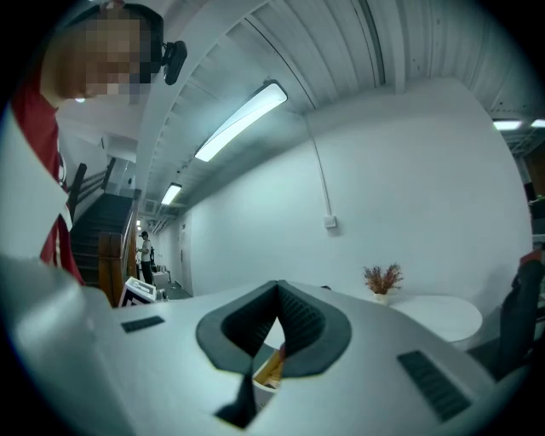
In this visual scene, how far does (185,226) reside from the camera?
10.161 ft

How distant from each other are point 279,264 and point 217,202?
1548mm

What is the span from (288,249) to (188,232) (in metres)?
2.870

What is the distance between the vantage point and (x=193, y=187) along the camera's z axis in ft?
9.321

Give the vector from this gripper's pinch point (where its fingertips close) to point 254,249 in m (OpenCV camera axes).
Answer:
(-0.252, 0.325, 1.324)

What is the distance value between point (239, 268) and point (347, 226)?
1341 mm

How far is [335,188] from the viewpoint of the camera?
978 millimetres

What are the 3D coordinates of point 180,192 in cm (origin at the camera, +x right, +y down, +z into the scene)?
(-258.6, -64.5, 293.7)

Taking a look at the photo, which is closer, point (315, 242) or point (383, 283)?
point (383, 283)

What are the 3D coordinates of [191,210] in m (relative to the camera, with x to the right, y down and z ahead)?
(-2.170, -0.135, 2.906)

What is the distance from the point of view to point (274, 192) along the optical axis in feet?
4.462

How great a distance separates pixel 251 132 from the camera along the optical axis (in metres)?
1.513

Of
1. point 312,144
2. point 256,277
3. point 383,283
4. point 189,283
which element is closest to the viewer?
point 383,283

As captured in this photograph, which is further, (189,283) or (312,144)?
(189,283)

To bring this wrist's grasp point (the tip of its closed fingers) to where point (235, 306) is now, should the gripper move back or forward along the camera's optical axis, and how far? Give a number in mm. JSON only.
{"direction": "back", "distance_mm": 39}

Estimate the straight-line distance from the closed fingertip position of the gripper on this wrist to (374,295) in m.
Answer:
0.888

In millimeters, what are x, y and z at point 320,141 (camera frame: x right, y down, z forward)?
(422, -718, 1105)

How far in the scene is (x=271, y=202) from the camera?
1370 mm

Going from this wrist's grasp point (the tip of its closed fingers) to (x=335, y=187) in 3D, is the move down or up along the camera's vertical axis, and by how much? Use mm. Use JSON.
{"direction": "up", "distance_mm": 284}

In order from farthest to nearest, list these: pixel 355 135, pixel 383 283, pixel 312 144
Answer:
pixel 312 144 > pixel 355 135 > pixel 383 283

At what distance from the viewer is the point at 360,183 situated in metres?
0.865

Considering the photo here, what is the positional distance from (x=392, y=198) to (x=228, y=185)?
6.677ft

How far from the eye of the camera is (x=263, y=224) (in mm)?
1393

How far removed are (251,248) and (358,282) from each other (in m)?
1.117

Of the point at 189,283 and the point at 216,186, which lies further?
the point at 189,283

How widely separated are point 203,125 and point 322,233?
1.806m

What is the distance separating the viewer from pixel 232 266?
1629mm
